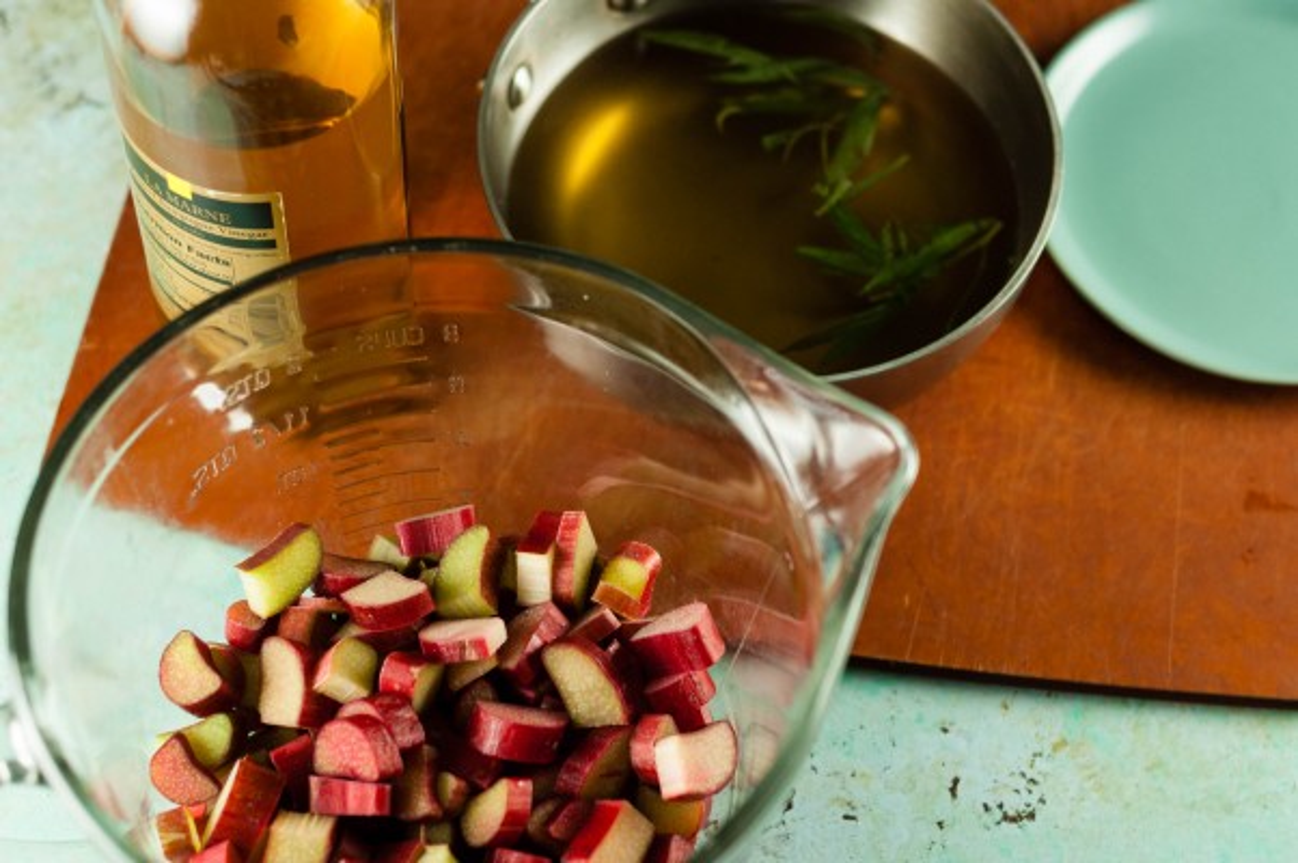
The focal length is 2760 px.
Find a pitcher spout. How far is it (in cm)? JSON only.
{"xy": [831, 464], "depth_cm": 67.3}
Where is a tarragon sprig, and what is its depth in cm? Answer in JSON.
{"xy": [841, 173], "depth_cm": 86.1}
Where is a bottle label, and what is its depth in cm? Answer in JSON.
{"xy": [201, 234], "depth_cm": 77.7}
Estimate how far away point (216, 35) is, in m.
0.76
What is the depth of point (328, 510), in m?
0.76
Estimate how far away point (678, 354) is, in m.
0.70
